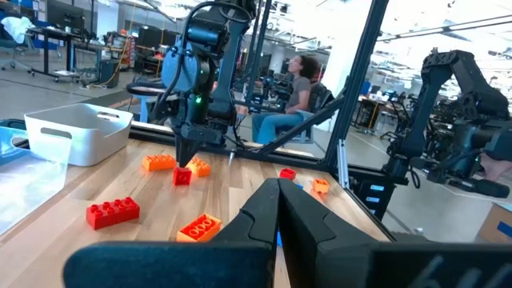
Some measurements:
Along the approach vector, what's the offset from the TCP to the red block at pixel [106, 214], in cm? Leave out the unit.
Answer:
21.4
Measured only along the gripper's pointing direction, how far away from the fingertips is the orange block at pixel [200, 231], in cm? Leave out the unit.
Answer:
21.4
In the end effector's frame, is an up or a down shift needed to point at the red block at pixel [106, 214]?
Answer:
down
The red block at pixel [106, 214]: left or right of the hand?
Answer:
left
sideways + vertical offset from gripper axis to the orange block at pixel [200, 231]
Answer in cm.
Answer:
9.4 left, 18.9 down
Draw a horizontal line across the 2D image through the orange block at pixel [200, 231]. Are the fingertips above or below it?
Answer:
above
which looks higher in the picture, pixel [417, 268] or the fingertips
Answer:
the fingertips
